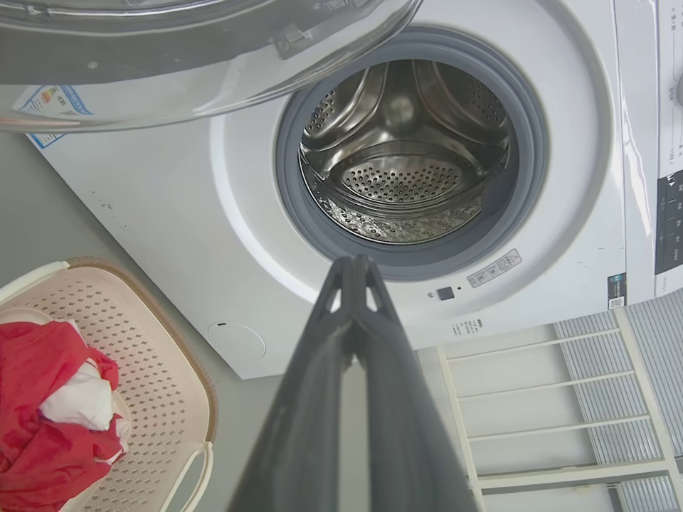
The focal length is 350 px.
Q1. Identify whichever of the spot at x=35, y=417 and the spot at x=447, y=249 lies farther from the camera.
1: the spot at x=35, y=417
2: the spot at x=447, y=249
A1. 2

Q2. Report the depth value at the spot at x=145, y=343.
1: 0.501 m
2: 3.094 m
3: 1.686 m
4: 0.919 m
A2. 1

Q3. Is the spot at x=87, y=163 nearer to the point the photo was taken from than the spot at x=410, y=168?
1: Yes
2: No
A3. 1

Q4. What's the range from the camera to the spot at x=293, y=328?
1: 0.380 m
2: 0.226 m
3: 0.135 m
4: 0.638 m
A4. 4

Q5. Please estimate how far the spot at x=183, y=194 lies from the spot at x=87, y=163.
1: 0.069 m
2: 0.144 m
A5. 2

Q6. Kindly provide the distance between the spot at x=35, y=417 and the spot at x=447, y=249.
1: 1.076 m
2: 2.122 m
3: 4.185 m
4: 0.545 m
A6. 4

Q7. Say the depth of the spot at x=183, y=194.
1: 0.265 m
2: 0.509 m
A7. 2

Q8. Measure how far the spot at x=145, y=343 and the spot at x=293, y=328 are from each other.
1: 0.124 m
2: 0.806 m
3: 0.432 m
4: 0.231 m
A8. 4

